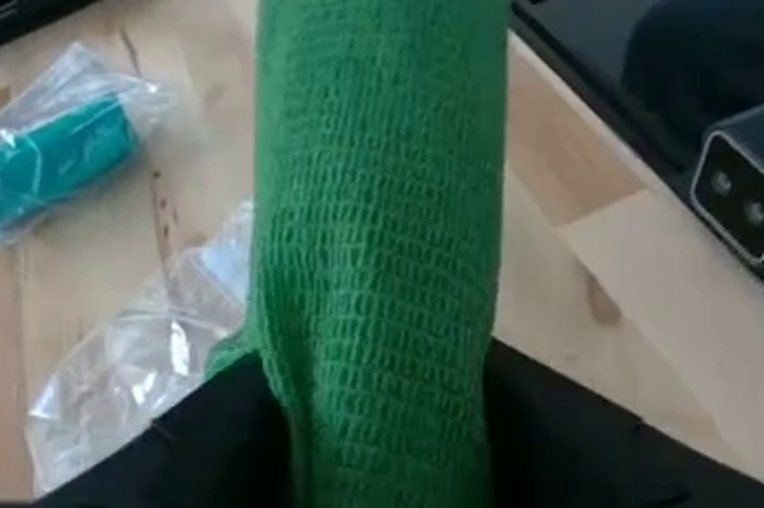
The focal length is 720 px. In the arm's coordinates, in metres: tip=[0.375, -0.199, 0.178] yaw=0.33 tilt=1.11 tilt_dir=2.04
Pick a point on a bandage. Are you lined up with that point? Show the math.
Bandage: pixel (380, 239)
Going straight down, the gripper lands at: (368, 369)
Gap right in the image ≈ 0.007 m
Gap up in the image ≈ 0.002 m
Image right, in the arm's axes = (cos(yaw), sin(yaw)) = (cos(0.33), sin(0.33)) = (0.946, 0.324)
Image up, in the arm's axes = (-sin(yaw), cos(yaw)) = (-0.324, 0.946)
Move = gap right × image right + gap up × image up = 0.007 × (0.946, 0.324) + 0.002 × (-0.324, 0.946) = (0.006, 0.004) m
Target = tip + move = (0.375, -0.199) + (0.006, 0.004) = (0.381, -0.195) m
Length of the move = √(0.006² + 0.004²) = 0.007 m
Lined up (within 0.02 m)? 0.007 < 0.02, so yes
